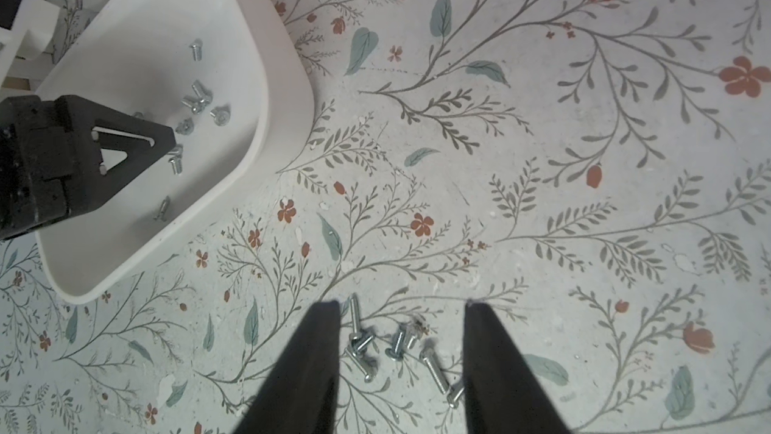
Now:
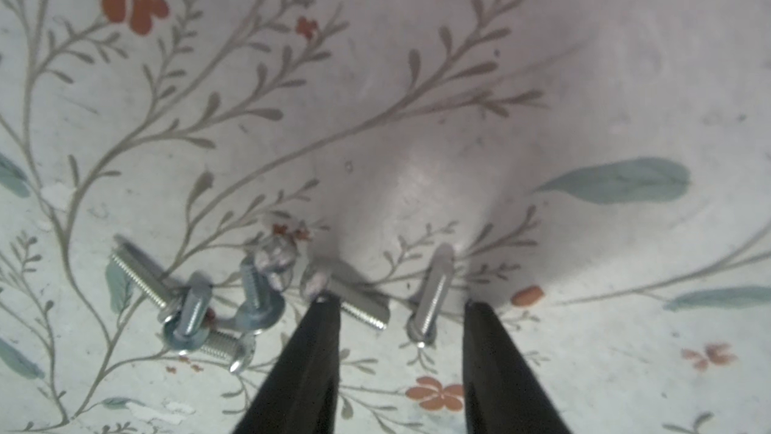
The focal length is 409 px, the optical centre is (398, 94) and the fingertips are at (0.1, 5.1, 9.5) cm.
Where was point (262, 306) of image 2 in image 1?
[397, 353]
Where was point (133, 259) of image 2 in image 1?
[353, 306]
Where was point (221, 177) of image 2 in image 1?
[410, 292]
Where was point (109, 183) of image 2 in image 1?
[369, 272]
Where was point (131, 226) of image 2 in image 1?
[363, 292]
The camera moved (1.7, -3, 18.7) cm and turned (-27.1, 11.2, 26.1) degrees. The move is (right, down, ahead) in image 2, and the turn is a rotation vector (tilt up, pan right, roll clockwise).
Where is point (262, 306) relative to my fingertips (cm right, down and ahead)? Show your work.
Same point in image 1: (397, 353)
Lens distortion: small, but non-square pixels can throw off triangulation
Depth by eye ≈ 10.0 cm
Right of the camera ≈ -3.3 cm
Down from the camera ≈ 4.8 cm
From the fingertips = (right, down, depth) - fingertips = (-3.3, 4.8, 10.0) - (0.1, 5.1, 9.5) = (-3.4, -0.3, 0.5) cm
Between the fingers? maybe
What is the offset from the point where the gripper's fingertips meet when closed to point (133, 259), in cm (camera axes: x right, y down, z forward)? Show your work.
Same point in image 1: (353, 306)
Lens distortion: small, but non-square pixels can throw off triangulation
Depth by eye ≈ 10.7 cm
Right of the camera ≈ -7.0 cm
Down from the camera ≈ 4.0 cm
From the fingertips = (right, down, depth) - fingertips = (-7.0, 4.0, 10.7) - (0.1, 5.1, 9.5) = (-7.1, -1.1, 1.2) cm
Between the fingers? no
